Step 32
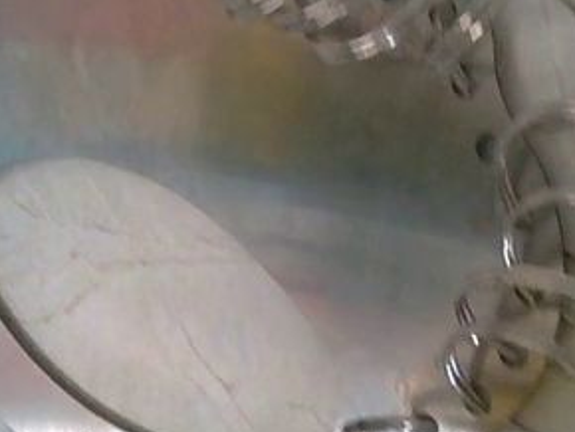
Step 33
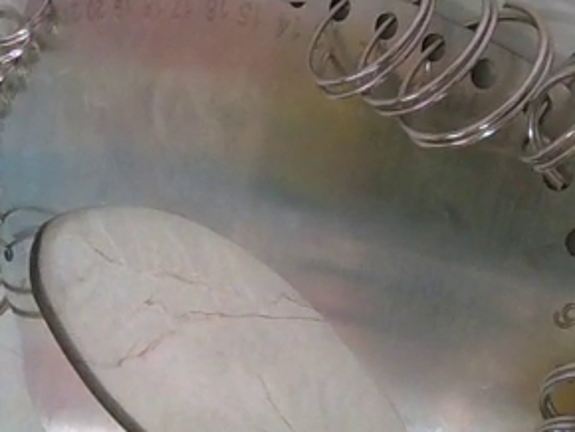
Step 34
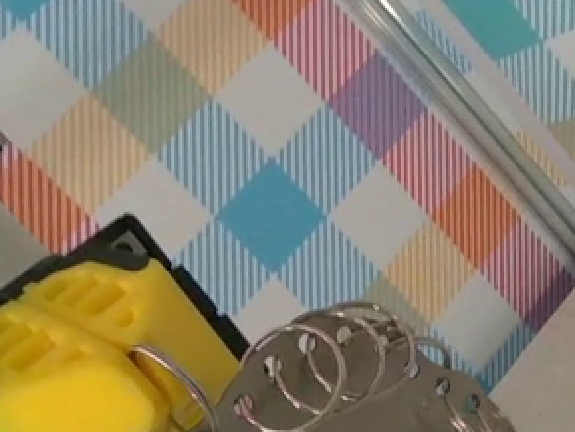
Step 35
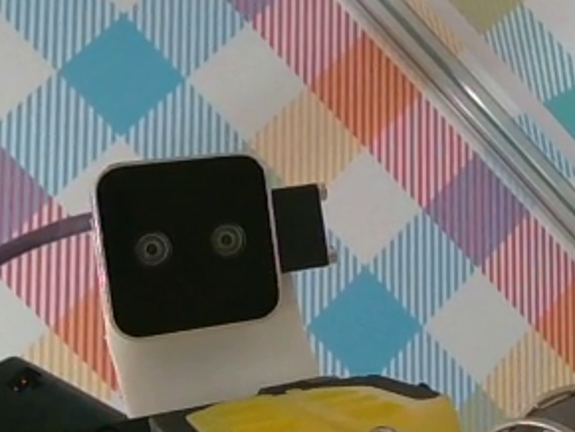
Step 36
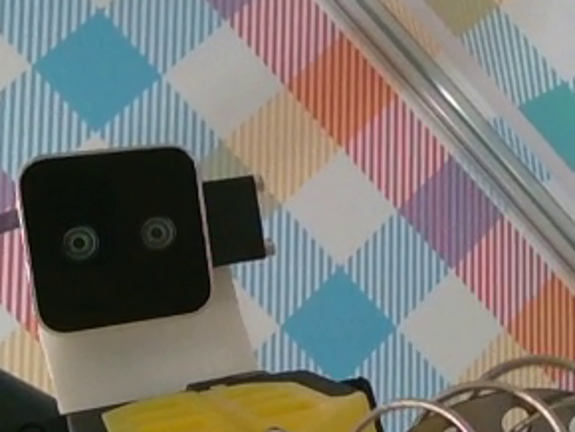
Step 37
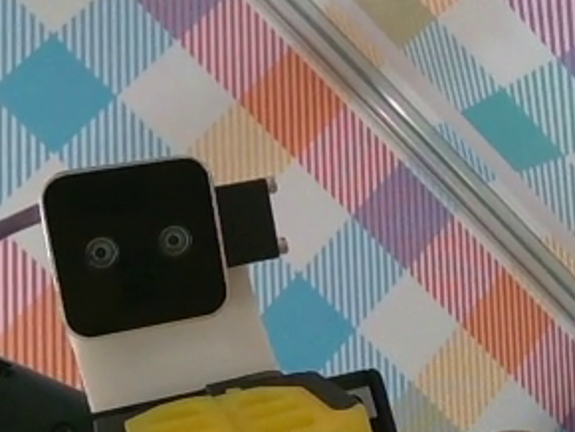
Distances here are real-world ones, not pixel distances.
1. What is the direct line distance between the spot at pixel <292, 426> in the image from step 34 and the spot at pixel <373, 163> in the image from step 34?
About 72.2 centimeters.
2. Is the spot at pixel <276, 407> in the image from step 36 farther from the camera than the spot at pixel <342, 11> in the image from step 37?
No.
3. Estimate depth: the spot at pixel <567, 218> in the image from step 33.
About 10.3 centimeters.
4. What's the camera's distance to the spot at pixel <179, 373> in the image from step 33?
About 16.1 centimeters.
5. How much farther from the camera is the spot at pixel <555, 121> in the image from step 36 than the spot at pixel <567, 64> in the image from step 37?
9.8 centimeters.
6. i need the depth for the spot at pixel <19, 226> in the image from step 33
About 19.8 centimeters.
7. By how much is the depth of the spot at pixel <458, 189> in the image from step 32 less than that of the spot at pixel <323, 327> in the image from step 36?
68.4 centimeters.
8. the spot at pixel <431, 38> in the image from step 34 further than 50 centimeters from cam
Yes.
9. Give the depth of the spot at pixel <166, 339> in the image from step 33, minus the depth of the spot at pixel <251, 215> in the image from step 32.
3.1 centimeters.
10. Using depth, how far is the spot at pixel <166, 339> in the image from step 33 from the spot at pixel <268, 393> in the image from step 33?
About 3.0 centimeters.
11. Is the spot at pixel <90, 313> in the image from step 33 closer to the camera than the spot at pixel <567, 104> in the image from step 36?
Yes.
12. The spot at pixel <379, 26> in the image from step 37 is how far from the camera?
About 78.4 centimeters.
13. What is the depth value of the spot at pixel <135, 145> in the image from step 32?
About 14.9 centimeters.
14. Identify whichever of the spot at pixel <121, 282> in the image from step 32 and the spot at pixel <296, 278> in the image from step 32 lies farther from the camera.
The spot at pixel <121, 282> in the image from step 32.
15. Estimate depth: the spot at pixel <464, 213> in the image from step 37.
About 88.1 centimeters.
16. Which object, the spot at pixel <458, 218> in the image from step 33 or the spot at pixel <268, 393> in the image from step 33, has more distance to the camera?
The spot at pixel <268, 393> in the image from step 33.
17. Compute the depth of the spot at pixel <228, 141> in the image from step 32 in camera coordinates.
About 13.3 centimeters.
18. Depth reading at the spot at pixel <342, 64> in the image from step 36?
About 82.5 centimeters.
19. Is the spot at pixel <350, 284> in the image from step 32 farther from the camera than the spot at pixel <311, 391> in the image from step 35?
No.
